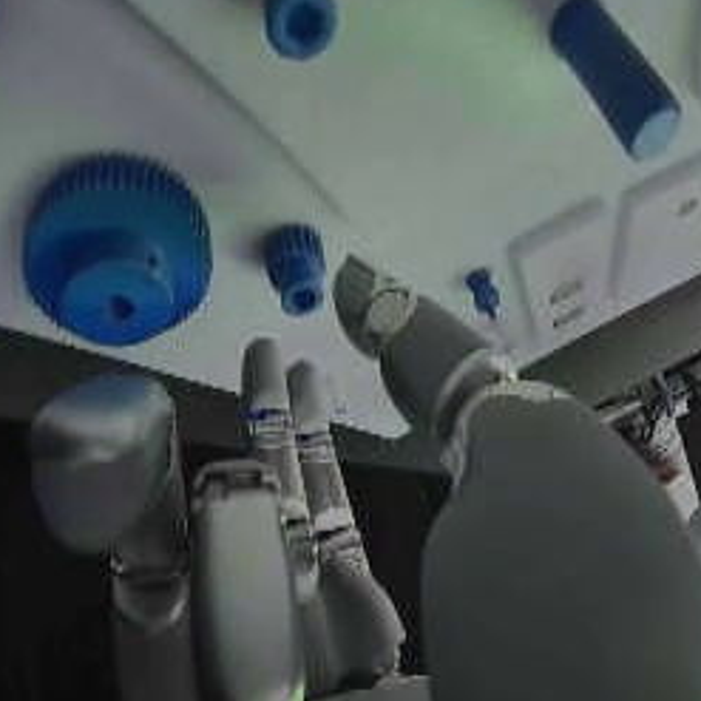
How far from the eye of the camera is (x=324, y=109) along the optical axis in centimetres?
10.5

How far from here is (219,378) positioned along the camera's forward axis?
0.670ft

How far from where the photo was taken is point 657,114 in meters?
0.064

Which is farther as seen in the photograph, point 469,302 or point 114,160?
point 469,302

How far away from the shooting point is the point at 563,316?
0.244 metres

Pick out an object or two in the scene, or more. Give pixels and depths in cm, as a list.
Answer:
- blue gear [114,245]: 9.9 cm
- small blue peg [302,268]: 13.4 cm

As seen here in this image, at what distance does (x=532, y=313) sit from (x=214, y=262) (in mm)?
192

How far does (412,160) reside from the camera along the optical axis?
0.127 metres

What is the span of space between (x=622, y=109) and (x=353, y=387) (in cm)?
21.3

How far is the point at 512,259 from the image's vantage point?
188 mm

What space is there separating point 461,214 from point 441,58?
0.218 ft

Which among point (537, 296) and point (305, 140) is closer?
point (305, 140)

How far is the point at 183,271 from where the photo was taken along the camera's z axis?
0.118m

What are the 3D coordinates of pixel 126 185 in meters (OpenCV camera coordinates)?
(-0.061, -0.038, 0.095)

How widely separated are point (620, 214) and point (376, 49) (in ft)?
0.512

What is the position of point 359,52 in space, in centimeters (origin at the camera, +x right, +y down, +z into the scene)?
(0.0, -6.3, 9.3)

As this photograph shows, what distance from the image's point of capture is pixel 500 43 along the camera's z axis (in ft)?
0.308

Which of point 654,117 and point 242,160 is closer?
point 654,117
